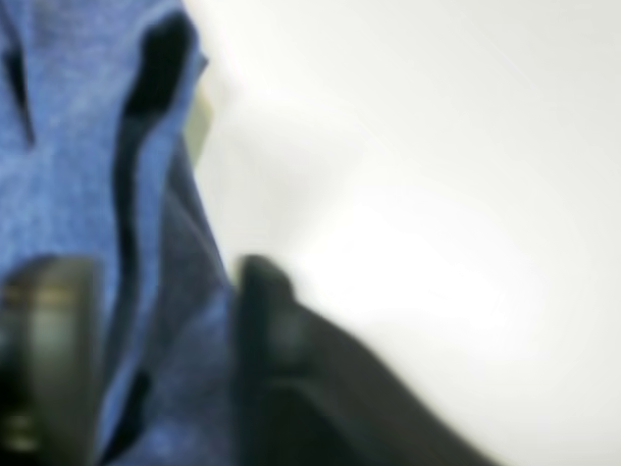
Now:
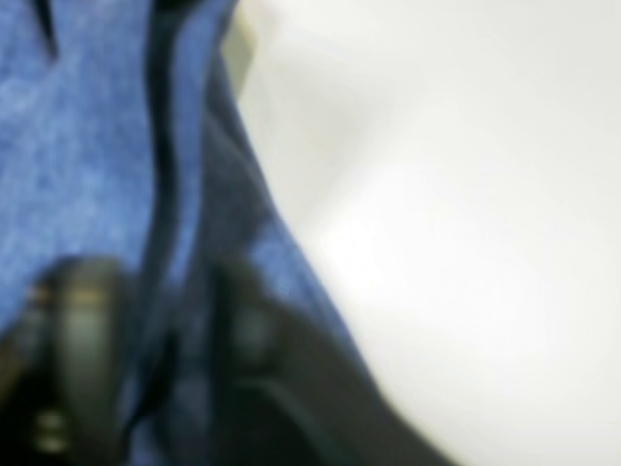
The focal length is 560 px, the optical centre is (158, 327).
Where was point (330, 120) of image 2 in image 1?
[272, 187]
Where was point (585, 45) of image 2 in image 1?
[489, 129]
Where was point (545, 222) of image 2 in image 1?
[452, 286]
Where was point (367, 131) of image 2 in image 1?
[304, 198]
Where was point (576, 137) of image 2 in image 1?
[479, 211]
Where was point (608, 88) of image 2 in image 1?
[507, 169]
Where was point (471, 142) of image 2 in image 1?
[392, 212]
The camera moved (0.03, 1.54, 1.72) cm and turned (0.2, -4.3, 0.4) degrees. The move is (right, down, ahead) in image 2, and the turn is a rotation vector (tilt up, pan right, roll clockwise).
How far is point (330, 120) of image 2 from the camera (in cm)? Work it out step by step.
In image 1: (272, 187)
Lens distortion: small
Without the rotation = (272, 187) rotated by (-0.2, 4.3, -0.4) degrees = (315, 186)
Parallax in y = 186 - 120 = 66 px
Pixels from centre = 186 - 327 = -141 px
Depth = (focal length × move down - pixels from centre × move ahead) / parallax = (560 × 1.54 - (-141) × 1.72) / 66 = (862.4 - (-242.52)) / 66 = 1104.92 / 66 = 16.7 cm
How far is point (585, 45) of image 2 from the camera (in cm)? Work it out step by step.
In image 1: (489, 129)
Lens distortion: small
Without the rotation = (489, 129) rotated by (-0.2, 4.3, -0.4) degrees = (546, 119)
Parallax in y = 119 - 45 = 74 px
Pixels from centre = 119 - 327 = -208 px
Depth = (focal length × move down - pixels from centre × move ahead) / parallax = (560 × 1.54 - (-208) × 1.72) / 74 = (862.4 - (-357.76)) / 74 = 1220.16 / 74 = 16.5 cm
